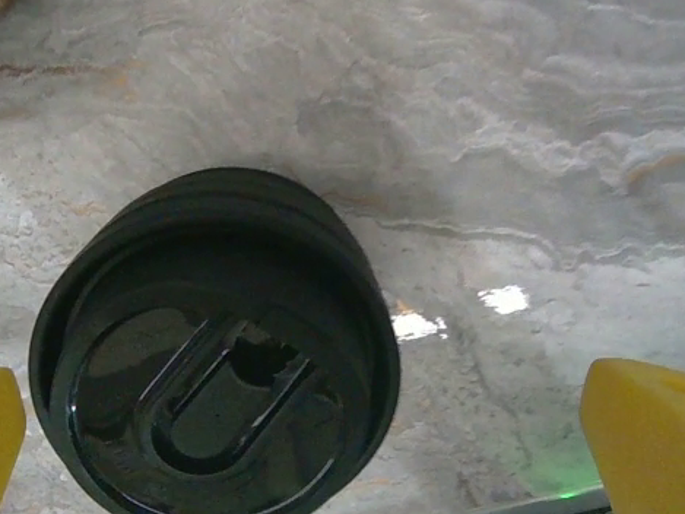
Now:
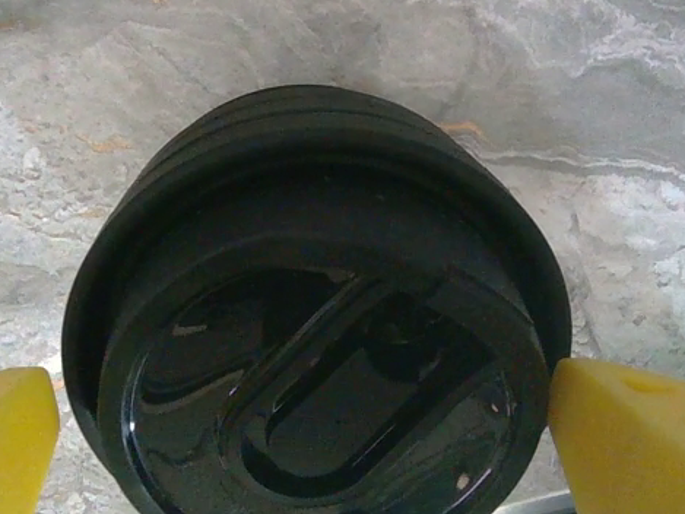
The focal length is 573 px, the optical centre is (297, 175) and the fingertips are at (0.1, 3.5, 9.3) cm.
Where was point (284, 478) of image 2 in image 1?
[182, 458]
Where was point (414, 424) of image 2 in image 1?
[272, 415]
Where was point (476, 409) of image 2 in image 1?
[316, 405]
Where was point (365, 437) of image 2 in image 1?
[237, 429]
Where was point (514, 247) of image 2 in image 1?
[350, 291]
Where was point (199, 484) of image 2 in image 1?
[122, 459]
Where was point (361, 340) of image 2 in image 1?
[227, 356]
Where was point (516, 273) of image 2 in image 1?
[354, 311]
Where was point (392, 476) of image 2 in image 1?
[259, 461]
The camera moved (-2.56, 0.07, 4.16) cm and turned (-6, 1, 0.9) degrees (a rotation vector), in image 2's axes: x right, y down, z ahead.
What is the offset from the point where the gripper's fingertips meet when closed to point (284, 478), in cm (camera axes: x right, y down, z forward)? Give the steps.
In image 1: (182, 458)
Lens distortion: small
Corrected for the turn = (182, 458) rotated by (6, -1, -0.9) degrees = (181, 389)
Disparity in x = 181 - 284 = -103 px
Pixels from centre = 181 - 297 = -116 px
Depth = (focal length * move right - pixels from centre * move ahead) / disparity = (573 * (-2.56) - (-116) * 4.16) / (-103) = (-1466.88 - (-482.56)) / (-103) = -984.32 / (-103) = 9.6 cm
Right of the camera = (x - centre x) * depth / focal length = (284 - 297) * 9.6 / 573 = -0.2 cm
Down from the camera = (y - centre y) * depth / focal length = (478 - 175) * 9.6 / 573 = 5.1 cm
From the fingertips = (right, down, depth) - fingertips = (-0.2, 5.1, 9.6) - (0.1, 3.5, 9.3) = (-0.3, 1.6, 0.3) cm
Would the fingertips close on that exact spot? maybe
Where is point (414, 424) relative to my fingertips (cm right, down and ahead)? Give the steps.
In image 1: (272, 415)
Lens distortion: small
Corrected for the turn = (272, 415) rotated by (6, -1, -0.9) degrees = (266, 348)
Disparity in x = 266 - 414 = -148 px
Pixels from centre = 266 - 297 = -31 px
Depth = (focal length * move right - pixels from centre * move ahead) / disparity = (573 * (-2.56) - (-31) * 4.16) / (-148) = (-1466.88 - (-128.96)) / (-148) = -1337.92 / (-148) = 9.0 cm
Right of the camera = (x - centre x) * depth / focal length = (414 - 297) * 9.0 / 573 = 1.8 cm
Down from the camera = (y - centre y) * depth / focal length = (424 - 175) * 9.0 / 573 = 3.9 cm
From the fingertips = (right, down, depth) - fingertips = (1.8, 3.9, 9.0) - (0.1, 3.5, 9.3) = (1.7, 0.4, -0.3) cm
Would the fingertips close on that exact spot? yes
